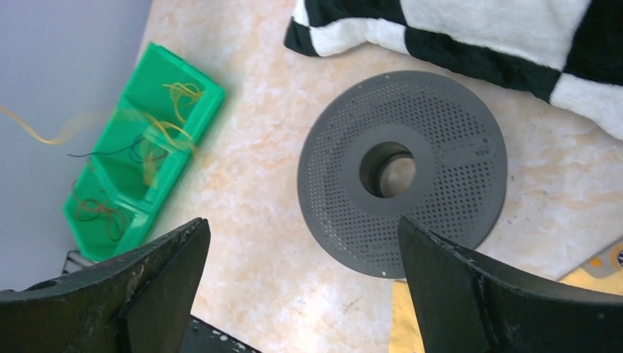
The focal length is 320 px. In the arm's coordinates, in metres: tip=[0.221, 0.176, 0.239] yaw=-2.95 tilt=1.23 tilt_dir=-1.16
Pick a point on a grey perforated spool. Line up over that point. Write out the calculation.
Grey perforated spool: pixel (409, 110)
Spot straight below the gripper: (417, 252)
Offset right in the picture ~ 0.021 m (measured in the arm's xy plane; from this camera angle, the point appears left of the landing spot)
Offset up in the picture ~ 0.126 m
Picture right, in the arm's axes = (cos(yaw), sin(yaw)) = (cos(-2.95), sin(-2.95)) = (-0.982, -0.190)
Picture up, in the arm's axes = (-sin(yaw), cos(yaw)) = (0.190, -0.982)
Move = offset right * picture right + offset up * picture up = 0.021 * (-0.982, -0.190) + 0.126 * (0.190, -0.982) = (0.003, -0.128) m
New position = tip + move = (0.221, 0.176) + (0.003, -0.128) = (0.224, 0.048) m
Distance to move = sqrt(0.003**2 + (-0.128)**2) = 0.128 m
Already lined up (within 0.02 m)? 0.128 >= 0.02, so no
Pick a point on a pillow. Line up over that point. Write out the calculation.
Pillow: pixel (539, 47)
Spot straight below the gripper: (417, 252)
Offset right in the picture ~ 0.126 m
Offset up in the picture ~ 0.140 m
Picture right, in the arm's axes = (cos(yaw), sin(yaw)) = (cos(-2.95), sin(-2.95)) = (-0.982, -0.190)
Picture up, in the arm's axes = (-sin(yaw), cos(yaw)) = (0.190, -0.982)
Move = offset right * picture right + offset up * picture up = 0.126 * (-0.982, -0.190) + 0.140 * (0.190, -0.982) = (-0.097, -0.161) m
New position = tip + move = (0.221, 0.176) + (-0.097, -0.161) = (0.124, 0.015) m
Distance to move = sqrt((-0.097)**2 + (-0.161)**2) = 0.188 m
Already lined up (within 0.02 m)? 0.188 >= 0.02, so no
